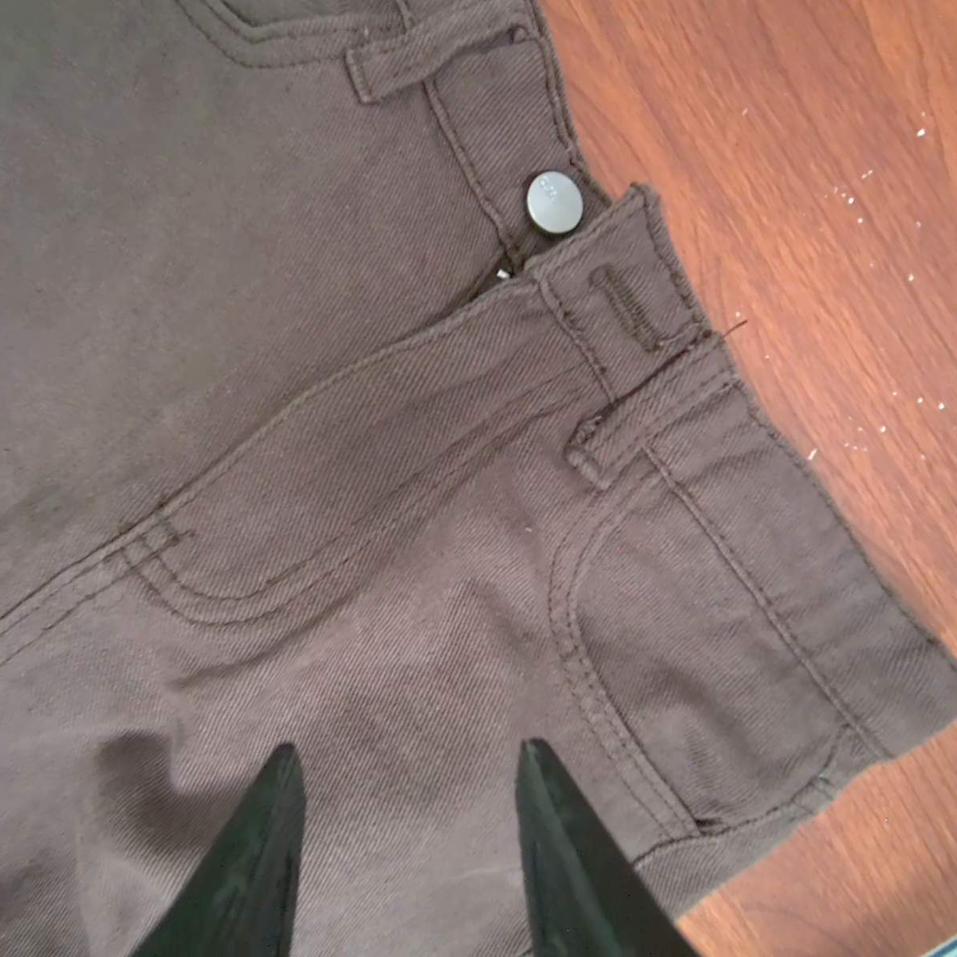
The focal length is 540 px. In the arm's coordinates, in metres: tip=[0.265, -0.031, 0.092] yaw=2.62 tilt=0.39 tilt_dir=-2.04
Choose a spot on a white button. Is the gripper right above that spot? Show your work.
White button: at (556, 207)
Where the gripper would land: (431, 637)
Offset right in the picture ≈ 0.034 m
Offset up in the picture ≈ 0.118 m
Picture right, in the arm's axes = (cos(yaw), sin(yaw)) = (cos(2.62), sin(2.62)) = (-0.867, 0.498)
Picture up, in the arm's axes = (-sin(yaw), cos(yaw)) = (-0.498, -0.867)
Move = offset right · picture right + offset up · picture up = 0.034 · (-0.867, 0.498) + 0.118 · (-0.498, -0.867) = (-0.088, -0.085) m
Goal = tip + move = (0.265, -0.031) + (-0.088, -0.085) = (0.177, -0.116) m
Distance to move = √((-0.088)² + (-0.085)²) = 0.122 m
Lined up (within 0.02 m)? 0.122 ≥ 0.02, so no
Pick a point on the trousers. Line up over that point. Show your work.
Trousers: at (189, 450)
Where the gripper would land: (431, 637)
Offset right in the picture ≈ -0.073 m
Offset up in the picture ≈ 0.051 m
Picture right, in the arm's axes = (cos(yaw), sin(yaw)) = (cos(2.62), sin(2.62)) = (-0.867, 0.498)
Picture up, in the arm's axes = (-sin(yaw), cos(yaw)) = (-0.498, -0.867)
Move = offset right · picture right + offset up · picture up = -0.073 · (-0.867, 0.498) + 0.051 · (-0.498, -0.867) = (0.038, -0.081) m
Goal = tip + move = (0.265, -0.031) + (0.038, -0.081) = (0.303, -0.112) m
Distance to move = √(0.038² + (-0.081)²) = 0.089 m
Lined up to begin with (within 0.02 m)? 0.089 ≥ 0.02, so no
